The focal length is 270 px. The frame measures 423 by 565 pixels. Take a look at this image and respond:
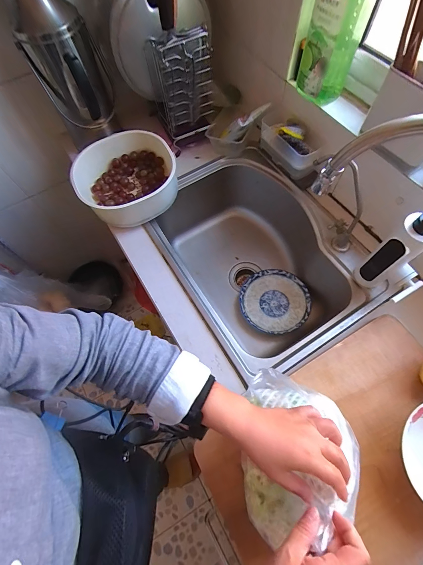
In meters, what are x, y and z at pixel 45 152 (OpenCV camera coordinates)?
(-0.571, -0.447, 0.934)

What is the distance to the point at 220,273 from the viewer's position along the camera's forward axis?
914 millimetres

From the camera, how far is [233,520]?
1.415ft

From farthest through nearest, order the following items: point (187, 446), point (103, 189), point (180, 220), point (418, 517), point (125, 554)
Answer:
point (187, 446) > point (180, 220) > point (103, 189) > point (418, 517) > point (125, 554)

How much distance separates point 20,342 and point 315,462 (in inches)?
12.65

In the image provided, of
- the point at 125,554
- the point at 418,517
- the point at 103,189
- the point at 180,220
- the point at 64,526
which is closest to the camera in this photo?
the point at 64,526

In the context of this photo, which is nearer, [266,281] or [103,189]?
[103,189]

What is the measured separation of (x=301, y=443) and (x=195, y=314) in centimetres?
36.3

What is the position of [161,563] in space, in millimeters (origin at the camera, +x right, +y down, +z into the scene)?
(-186, 1047, 1014)

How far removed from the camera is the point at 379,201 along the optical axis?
2.239 ft

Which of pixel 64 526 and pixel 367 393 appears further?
pixel 367 393

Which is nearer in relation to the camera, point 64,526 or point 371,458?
point 64,526

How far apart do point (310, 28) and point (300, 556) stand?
83.3 centimetres

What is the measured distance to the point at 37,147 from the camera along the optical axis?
0.918 m

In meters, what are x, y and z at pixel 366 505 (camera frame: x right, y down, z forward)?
(0.254, 0.363, 0.445)

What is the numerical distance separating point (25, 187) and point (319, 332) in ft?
3.593

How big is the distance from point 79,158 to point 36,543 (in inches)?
29.36

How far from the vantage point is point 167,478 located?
111.8 centimetres

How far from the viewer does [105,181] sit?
0.750 metres

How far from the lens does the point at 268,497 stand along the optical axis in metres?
0.396

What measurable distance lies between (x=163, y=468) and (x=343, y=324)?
39.11 inches

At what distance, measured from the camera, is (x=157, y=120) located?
881 millimetres

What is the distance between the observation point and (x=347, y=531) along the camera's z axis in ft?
0.917
